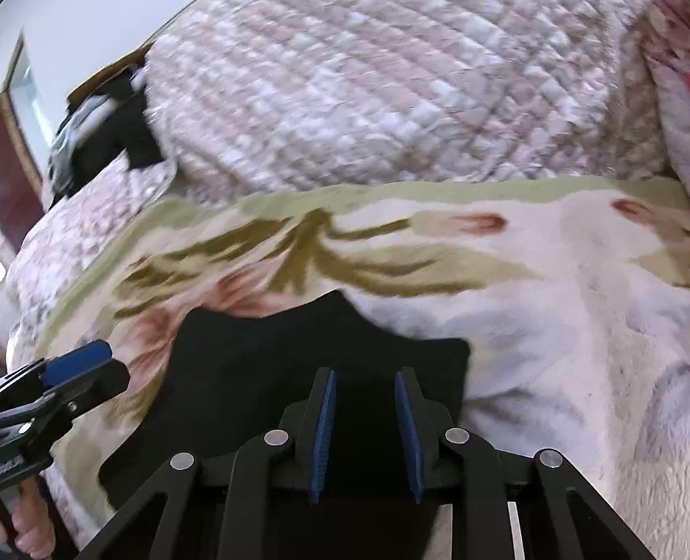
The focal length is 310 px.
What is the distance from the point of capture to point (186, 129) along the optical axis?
48.7cm

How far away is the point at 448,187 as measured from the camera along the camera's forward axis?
0.353 metres

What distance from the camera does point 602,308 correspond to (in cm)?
16.2

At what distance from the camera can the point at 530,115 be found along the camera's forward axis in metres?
0.306

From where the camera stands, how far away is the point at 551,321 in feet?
0.576

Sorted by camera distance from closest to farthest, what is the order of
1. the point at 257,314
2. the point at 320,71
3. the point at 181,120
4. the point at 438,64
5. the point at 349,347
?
1. the point at 349,347
2. the point at 257,314
3. the point at 438,64
4. the point at 320,71
5. the point at 181,120

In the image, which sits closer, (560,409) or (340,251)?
(560,409)

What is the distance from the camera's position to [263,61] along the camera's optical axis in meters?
0.405

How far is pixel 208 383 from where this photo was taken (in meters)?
0.202

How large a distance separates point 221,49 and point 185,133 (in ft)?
0.569

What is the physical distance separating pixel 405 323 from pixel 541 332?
0.314 ft

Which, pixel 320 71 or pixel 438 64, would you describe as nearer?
pixel 438 64

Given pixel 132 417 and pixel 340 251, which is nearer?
pixel 132 417

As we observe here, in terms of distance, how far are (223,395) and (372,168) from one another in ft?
1.152

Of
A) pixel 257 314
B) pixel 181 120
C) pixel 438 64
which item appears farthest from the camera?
pixel 181 120

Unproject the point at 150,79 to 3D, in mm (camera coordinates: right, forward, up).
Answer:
(-431, 480, 447)

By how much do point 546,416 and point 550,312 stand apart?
80 mm

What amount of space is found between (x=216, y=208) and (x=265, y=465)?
0.549m

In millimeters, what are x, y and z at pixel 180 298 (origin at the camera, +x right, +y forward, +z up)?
(-208, 354, -21)

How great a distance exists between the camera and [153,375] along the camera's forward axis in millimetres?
254

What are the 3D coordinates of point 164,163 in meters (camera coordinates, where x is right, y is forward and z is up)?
(-0.383, 0.546, 0.249)

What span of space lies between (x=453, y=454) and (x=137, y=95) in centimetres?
80.0

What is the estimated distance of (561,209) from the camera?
0.260 m
